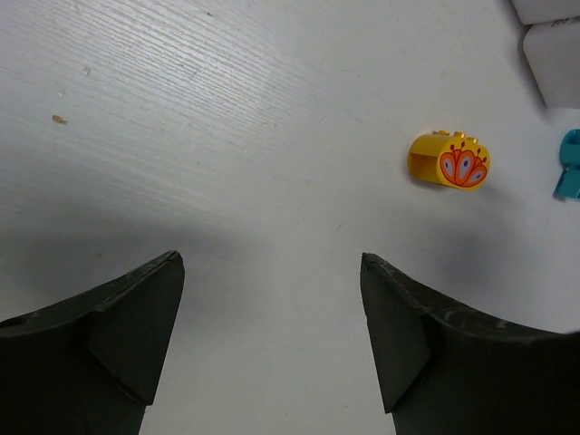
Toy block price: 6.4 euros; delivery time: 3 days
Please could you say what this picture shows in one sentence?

It shows a dark two-fingered gripper above a light surface with a yellow patterned toy block on it and a few other items partly visible at the right edge.

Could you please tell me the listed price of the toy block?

6.4 euros

How far must you still advance to be level with the cyan lego @ 568,176? Report lengths in cm. Roughly is fine. Leave out the unit.

21

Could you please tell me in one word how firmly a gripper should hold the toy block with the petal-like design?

Gently

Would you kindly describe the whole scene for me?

A pale, mostly bare surface is seen from above, with two dark gripper fingers reaching in from the bottom corners. A yellow toy block with a red and orange petal-like pattern lies towards the right. Part of a teal piece shows at the right edge, and a pale grey object is cut off in the top right corner.

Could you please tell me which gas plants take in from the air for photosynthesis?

Plants take in carbon dioxide for photosynthesis.

With respect to the gripper, is the cyan lego @ 568,176 located on the left or on the right?

right

